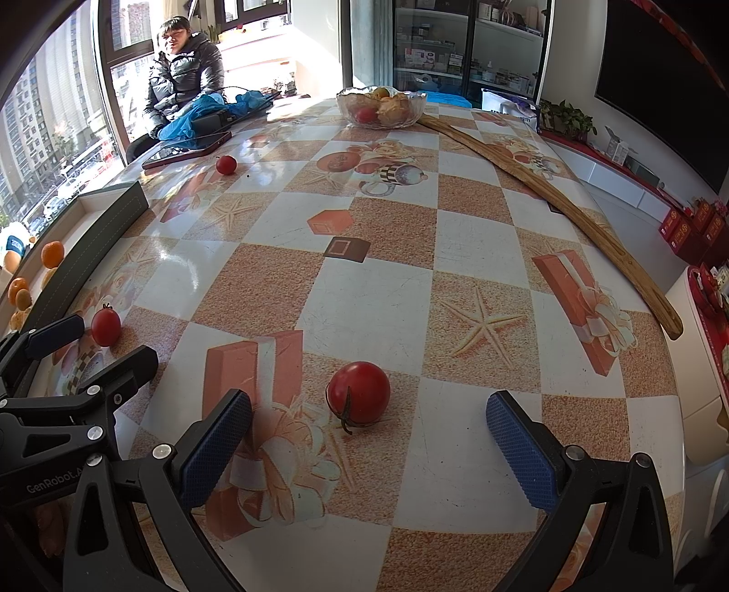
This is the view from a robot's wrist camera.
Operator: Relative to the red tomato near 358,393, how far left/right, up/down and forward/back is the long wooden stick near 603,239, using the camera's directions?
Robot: Right 19.7 cm, up 8.8 cm, forward 6.8 cm.
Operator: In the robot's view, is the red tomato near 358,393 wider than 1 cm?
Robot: Yes.
